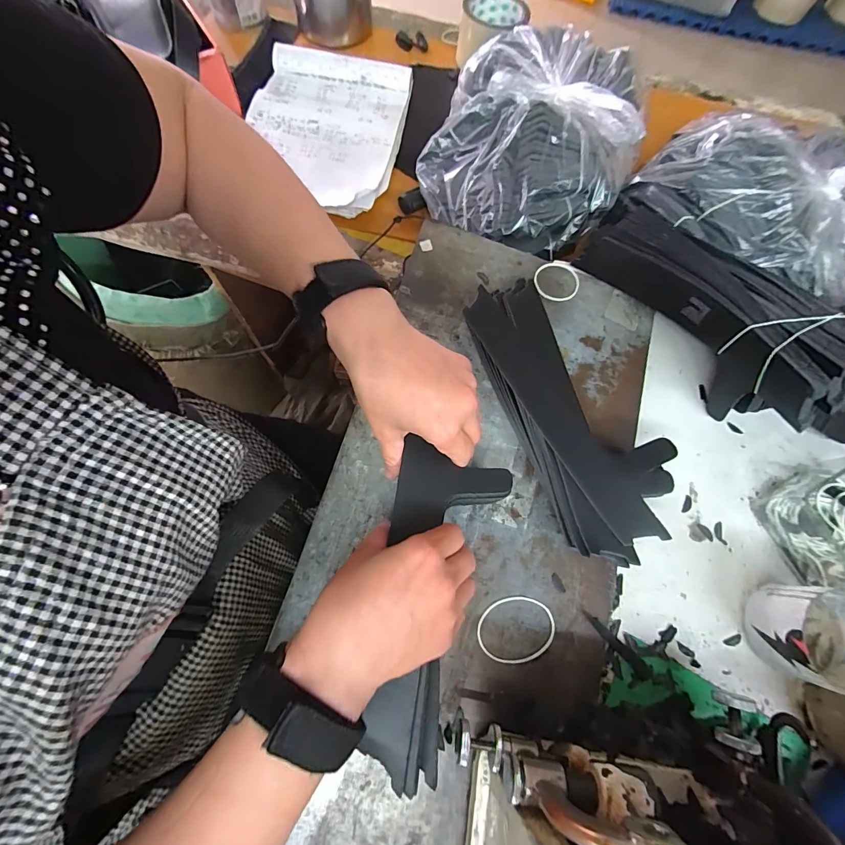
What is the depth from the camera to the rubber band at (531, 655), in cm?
30.0
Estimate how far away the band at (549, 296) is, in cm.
39.3
